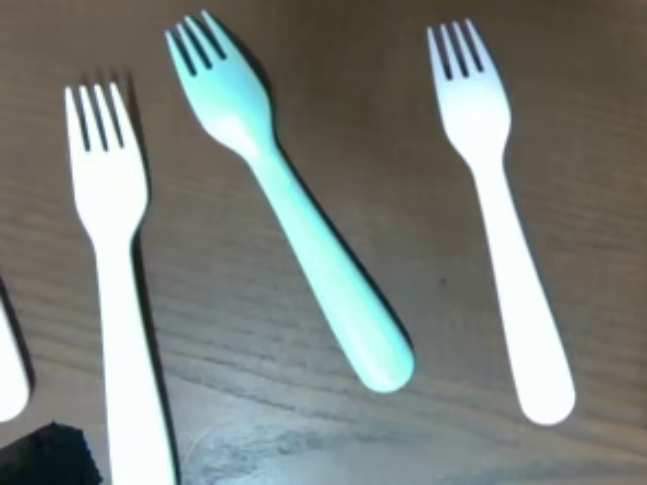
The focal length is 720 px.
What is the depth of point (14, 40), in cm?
26.1
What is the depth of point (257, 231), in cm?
27.0
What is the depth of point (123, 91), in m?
0.265
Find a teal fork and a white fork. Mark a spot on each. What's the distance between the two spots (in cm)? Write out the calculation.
Teal fork: at (224, 91), depth: about 25.8 cm
White fork: at (108, 181), depth: about 26.1 cm
Offset across the image: about 5.5 cm
Depth offset = 26.1 - 25.8 = 0.3 cm
Total distance = sqrt(offset across the image^2 + depth offset^2) = sqrt(5.5^2 + 0.3^2) = 5.5 cm
